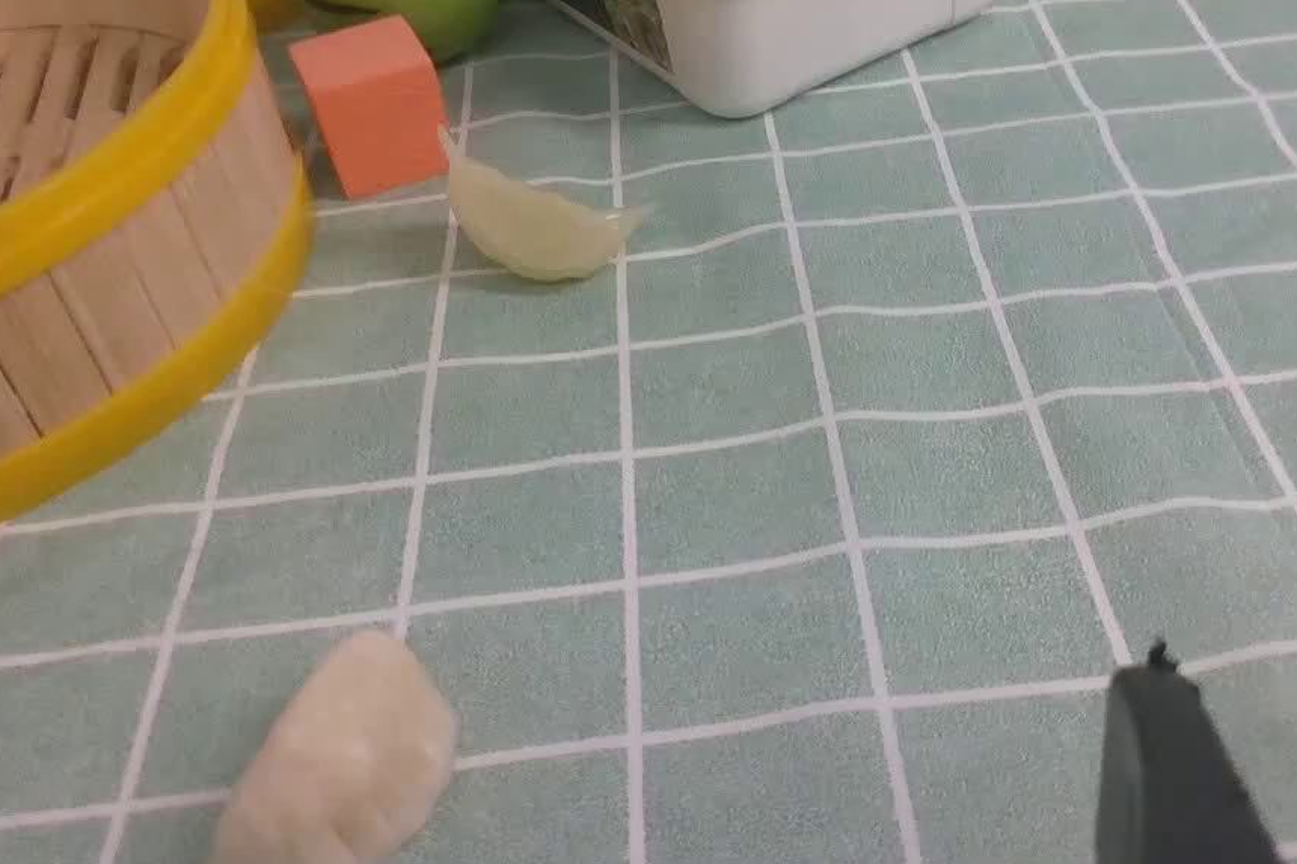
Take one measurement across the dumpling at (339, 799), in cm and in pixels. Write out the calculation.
Actual size ≈ 3.0 cm
Edge pixels: (260, 748), (405, 841)
Apparent size = √((405 − 260)² + (841 − 748)²) = 172 px
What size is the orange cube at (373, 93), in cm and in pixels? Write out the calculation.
Actual size ≈ 4.6 cm
Edge pixels: (351, 27), (403, 184)
Apparent size = √((403 − 351)² + (184 − 27)²) = 165 px
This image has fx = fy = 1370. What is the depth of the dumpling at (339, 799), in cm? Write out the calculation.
Distance from the camera = focal length × actual size ÷ apparent size = 1370 × 3.0 ÷ 172 = 23.9 cm
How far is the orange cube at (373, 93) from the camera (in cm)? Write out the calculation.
Distance from the camera = focal length × actual size ÷ apparent size = 1370 × 4.6 ÷ 165 = 38.2 cm
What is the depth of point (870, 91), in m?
0.428
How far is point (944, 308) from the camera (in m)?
0.346
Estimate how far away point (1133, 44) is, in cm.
43.8
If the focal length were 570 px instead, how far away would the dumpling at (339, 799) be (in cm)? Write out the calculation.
Distance from the camera = focal length × actual size ÷ apparent size = 570 × 3.0 ÷ 172 = 9.9 cm
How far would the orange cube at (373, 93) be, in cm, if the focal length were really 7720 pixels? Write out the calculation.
Distance from the camera = focal length × actual size ÷ apparent size = 7720 × 4.6 ÷ 165 = 215.2 cm
